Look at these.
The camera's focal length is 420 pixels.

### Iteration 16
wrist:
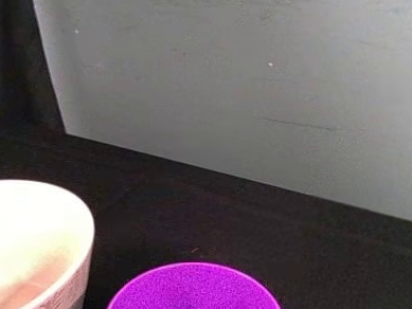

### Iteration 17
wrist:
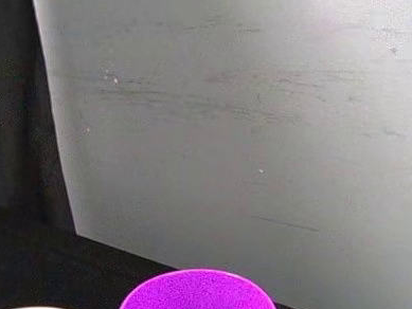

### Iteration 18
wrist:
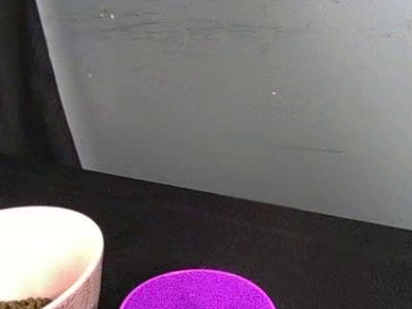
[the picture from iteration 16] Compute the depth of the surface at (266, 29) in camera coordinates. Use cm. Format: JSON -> {"value_cm": 66.0}
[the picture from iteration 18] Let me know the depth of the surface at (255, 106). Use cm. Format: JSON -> {"value_cm": 72.9}
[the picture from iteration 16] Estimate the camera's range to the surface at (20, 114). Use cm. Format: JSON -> {"value_cm": 84.0}
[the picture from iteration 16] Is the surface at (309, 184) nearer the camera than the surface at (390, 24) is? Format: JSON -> {"value": false}
